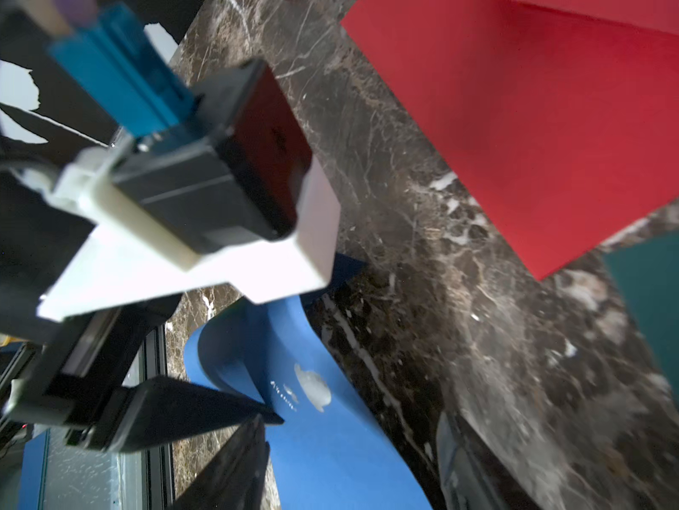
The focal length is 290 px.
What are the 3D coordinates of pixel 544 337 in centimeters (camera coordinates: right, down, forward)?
(8.4, 3.1, 11.3)

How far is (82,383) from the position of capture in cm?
9.6

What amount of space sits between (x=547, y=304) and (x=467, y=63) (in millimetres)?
123

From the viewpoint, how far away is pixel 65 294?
90 mm

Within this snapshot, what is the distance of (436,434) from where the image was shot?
131 mm

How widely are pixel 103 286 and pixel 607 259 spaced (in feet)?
0.56

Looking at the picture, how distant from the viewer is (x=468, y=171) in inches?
5.61

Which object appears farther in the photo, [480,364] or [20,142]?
[20,142]

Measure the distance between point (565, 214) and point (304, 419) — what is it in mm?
151

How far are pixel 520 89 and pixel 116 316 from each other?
7.65 inches

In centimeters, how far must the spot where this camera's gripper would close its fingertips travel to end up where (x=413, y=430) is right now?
6.1

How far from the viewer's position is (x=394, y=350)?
5.91 inches

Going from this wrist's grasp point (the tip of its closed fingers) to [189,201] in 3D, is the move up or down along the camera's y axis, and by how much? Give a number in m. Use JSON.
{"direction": "up", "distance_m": 0.063}

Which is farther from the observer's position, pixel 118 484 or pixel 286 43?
pixel 118 484

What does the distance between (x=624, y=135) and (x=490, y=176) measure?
0.05 meters

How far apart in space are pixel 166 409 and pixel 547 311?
149 millimetres

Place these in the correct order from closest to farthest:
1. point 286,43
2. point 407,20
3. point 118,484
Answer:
point 407,20
point 286,43
point 118,484

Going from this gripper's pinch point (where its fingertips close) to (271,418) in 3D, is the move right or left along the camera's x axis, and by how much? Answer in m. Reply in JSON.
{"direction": "left", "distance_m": 0.039}

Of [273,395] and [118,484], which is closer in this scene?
[273,395]

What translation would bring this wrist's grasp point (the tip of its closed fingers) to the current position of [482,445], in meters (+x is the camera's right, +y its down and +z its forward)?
(0.034, -0.006, -0.021)

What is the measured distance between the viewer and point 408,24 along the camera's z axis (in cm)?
18.3

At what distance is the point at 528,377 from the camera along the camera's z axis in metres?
0.11

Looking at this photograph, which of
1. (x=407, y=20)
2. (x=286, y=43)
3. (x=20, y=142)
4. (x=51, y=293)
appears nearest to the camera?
(x=51, y=293)

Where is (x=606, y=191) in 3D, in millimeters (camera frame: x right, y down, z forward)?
(105, -23, 108)

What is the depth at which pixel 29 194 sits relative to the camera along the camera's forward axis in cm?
9.9

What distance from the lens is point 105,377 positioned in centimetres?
10.3

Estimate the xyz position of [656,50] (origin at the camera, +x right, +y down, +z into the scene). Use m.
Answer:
(0.122, -0.073, 0.107)
